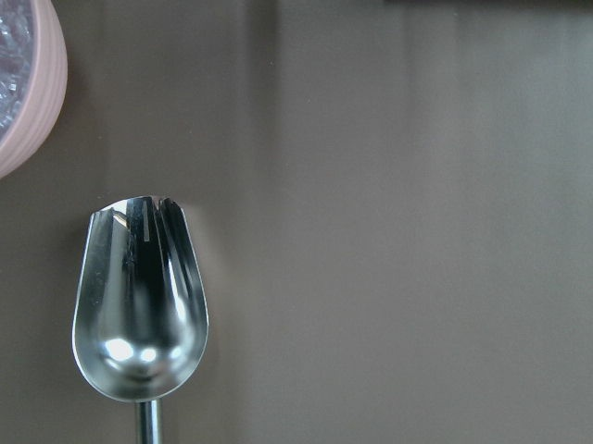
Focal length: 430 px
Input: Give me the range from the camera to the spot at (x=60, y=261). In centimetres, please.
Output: It's about 34 centimetres away.
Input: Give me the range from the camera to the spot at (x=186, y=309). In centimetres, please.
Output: It's about 32 centimetres away.
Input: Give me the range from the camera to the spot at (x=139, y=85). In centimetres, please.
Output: It's about 34 centimetres away.
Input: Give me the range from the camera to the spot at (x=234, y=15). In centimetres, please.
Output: It's about 34 centimetres away.
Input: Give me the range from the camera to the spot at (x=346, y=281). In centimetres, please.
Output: It's about 34 centimetres away.
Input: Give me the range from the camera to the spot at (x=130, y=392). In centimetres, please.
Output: It's about 30 centimetres away.
